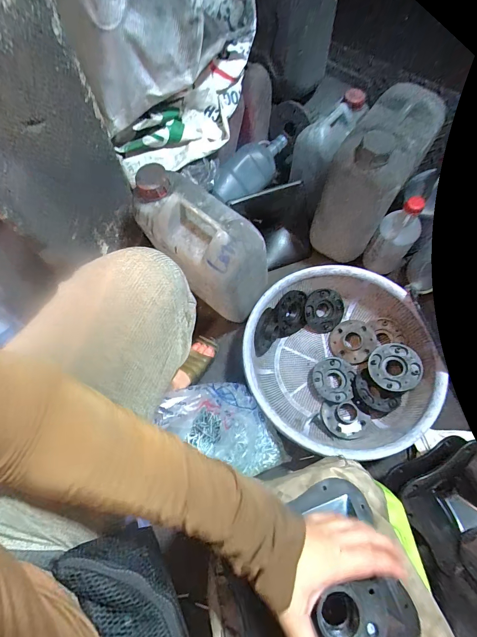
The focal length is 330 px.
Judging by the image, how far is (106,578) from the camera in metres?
0.28

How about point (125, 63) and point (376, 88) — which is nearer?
point (125, 63)

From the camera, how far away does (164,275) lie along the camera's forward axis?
1.058ft

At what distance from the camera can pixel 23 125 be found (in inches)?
15.85

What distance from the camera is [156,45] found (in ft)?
1.58

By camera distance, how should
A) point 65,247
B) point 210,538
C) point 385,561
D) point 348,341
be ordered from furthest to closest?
point 348,341, point 65,247, point 385,561, point 210,538

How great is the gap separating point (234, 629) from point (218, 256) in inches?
17.97

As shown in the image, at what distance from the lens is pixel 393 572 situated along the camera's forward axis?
287 millimetres

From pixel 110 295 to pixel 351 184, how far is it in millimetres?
510

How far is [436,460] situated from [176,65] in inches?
30.21

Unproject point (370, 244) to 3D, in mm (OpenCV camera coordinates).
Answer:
(301, -169, 746)

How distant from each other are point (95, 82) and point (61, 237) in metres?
0.24

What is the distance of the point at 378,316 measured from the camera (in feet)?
2.40

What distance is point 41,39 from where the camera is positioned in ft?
1.20

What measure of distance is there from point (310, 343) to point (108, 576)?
0.57 metres

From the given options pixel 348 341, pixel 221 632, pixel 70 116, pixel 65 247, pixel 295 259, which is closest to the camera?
pixel 221 632

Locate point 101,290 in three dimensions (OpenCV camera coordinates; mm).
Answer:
(-124, -25, 296)

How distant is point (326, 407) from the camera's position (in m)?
0.68

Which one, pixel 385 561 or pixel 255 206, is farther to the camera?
pixel 255 206

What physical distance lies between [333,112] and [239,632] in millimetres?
854

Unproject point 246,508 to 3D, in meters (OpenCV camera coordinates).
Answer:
(0.006, 0.157, 0.272)

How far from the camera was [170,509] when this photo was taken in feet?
0.85
